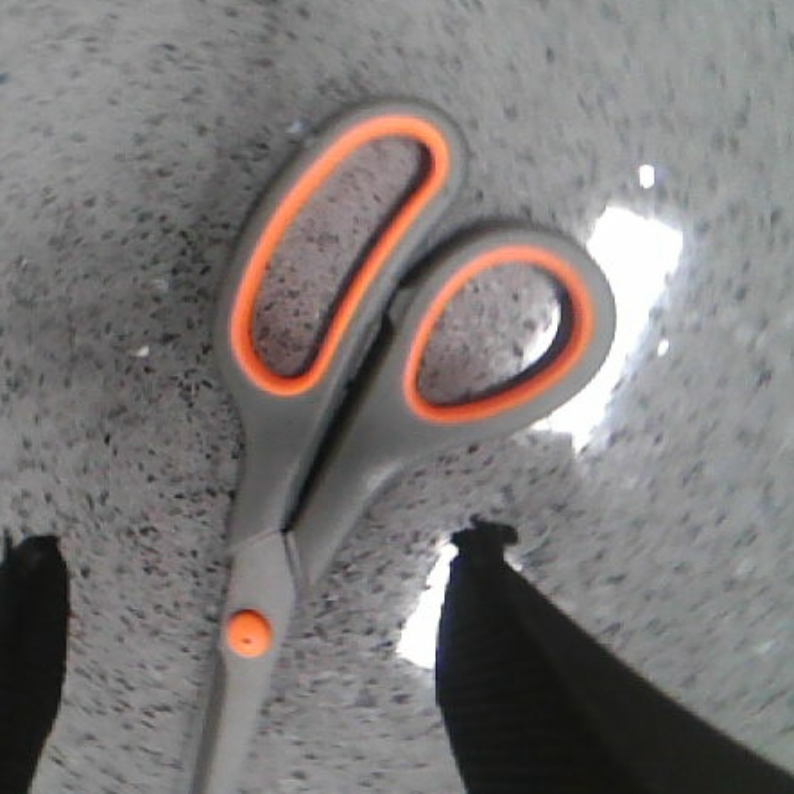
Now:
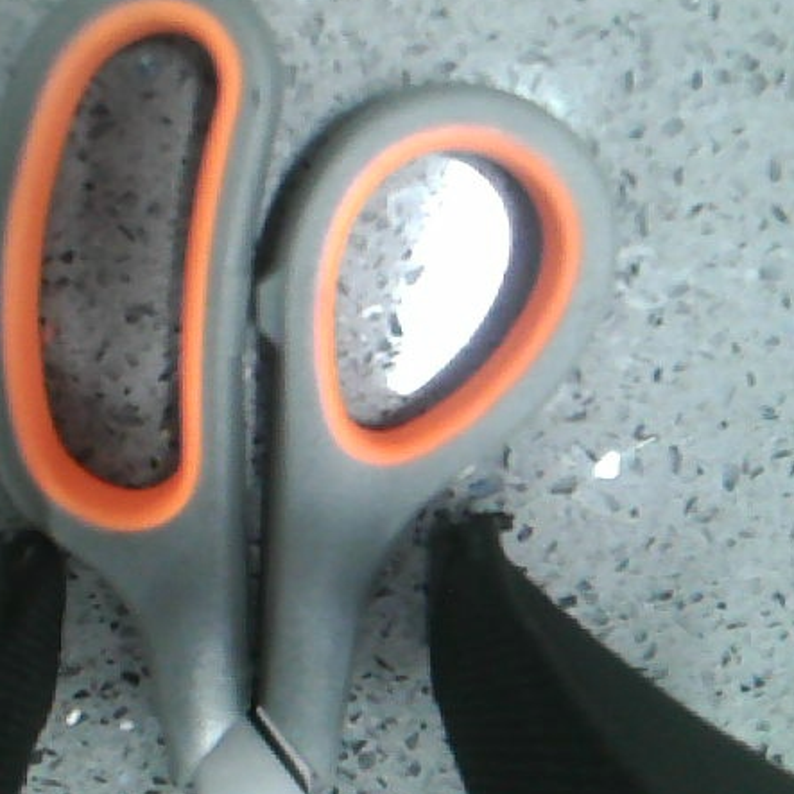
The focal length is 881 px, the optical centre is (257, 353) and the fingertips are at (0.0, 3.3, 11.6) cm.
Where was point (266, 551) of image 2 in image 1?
[333, 435]
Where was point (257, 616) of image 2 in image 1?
[306, 475]
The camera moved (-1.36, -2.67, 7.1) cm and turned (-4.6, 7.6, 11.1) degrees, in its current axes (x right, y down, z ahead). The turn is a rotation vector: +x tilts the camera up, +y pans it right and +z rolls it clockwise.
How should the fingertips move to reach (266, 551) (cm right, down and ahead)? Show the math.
In image 1: (333, 435)
Lens distortion: small
Corrected for the turn = (333, 435) rotated by (4.6, -7.6, -11.1) degrees = (224, 359)
Disparity in y = 359 - 551 = -192 px
Pixels from centre = 359 - 353 = 6 px
Depth = (focal length × move down - pixels from centre × move ahead) / disparity = (881 × (-2.67) - 6 × 7.1) / (-192) = (-2352.27 - 42.6) / (-192) = -2394.87 / (-192) = 12.5 cm
Right of the camera = (x - centre x) × depth / focal length = (266 - 257) × 12.5 / 881 = 0.1 cm
Down from the camera = (y - centre y) × depth / focal length = (551 - 353) × 12.5 / 881 = 2.8 cm
From the fingertips = (right, down, depth) - fingertips = (0.1, 2.8, 12.5) - (0.0, 3.3, 11.6) = (0.1, -0.5, 0.9) cm
Between the fingers? maybe
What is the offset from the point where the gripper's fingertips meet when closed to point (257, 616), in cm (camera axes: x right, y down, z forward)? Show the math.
In image 1: (306, 475)
Lens distortion: small
Corrected for the turn = (306, 475) rotated by (4.6, -7.6, -11.1) degrees = (205, 404)
Disparity in y = 404 - 616 = -212 px
Pixels from centre = 404 - 353 = 51 px
Depth = (focal length × move down - pixels from centre × move ahead) / disparity = (881 × (-2.67) - 51 × 7.1) / (-212) = (-2352.27 - 362.1) / (-212) = -2714.37 / (-212) = 12.8 cm
Right of the camera = (x - centre x) × depth / focal length = (257 - 257) × 12.8 / 881 = 0.0 cm
Down from the camera = (y - centre y) × depth / focal length = (616 - 353) × 12.8 / 881 = 3.8 cm
From the fingertips = (right, down, depth) - fingertips = (0.0, 3.8, 12.8) - (0.0, 3.3, 11.6) = (0.0, 0.5, 1.2) cm
Between the fingers? maybe
